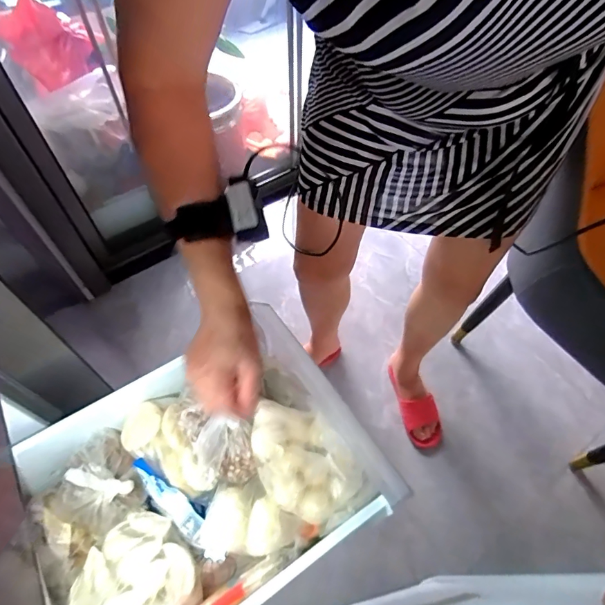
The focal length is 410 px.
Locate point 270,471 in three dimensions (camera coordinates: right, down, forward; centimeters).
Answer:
(-3.7, 19.5, 47.3)

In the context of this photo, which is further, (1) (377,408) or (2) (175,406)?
(1) (377,408)

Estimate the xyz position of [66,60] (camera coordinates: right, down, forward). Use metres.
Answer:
(-0.644, -0.660, 1.115)

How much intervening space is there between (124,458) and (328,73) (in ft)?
1.902

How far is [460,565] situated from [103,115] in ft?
4.632

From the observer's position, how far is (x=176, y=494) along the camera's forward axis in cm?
48.4

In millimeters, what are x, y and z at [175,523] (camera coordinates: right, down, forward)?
(-152, 264, 489)

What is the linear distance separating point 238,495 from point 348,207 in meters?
0.441

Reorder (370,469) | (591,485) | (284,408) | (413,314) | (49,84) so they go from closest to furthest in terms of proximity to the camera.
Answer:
(370,469)
(284,408)
(413,314)
(591,485)
(49,84)

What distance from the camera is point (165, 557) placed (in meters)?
0.460

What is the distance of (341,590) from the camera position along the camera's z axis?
0.911 meters

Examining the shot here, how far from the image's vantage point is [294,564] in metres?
0.432

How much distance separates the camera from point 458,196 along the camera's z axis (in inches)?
23.73

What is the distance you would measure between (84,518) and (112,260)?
36.02 inches

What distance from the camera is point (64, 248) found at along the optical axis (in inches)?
44.25

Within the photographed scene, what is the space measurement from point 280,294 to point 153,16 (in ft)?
3.209

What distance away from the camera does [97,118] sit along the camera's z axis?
3.624 feet

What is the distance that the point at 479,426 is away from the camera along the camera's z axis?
1084 mm

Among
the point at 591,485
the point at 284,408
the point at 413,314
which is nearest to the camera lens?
the point at 284,408

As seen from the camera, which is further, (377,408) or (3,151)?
(377,408)

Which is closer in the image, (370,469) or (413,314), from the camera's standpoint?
(370,469)

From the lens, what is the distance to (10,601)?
1.318 ft

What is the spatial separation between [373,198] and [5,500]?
0.616 meters
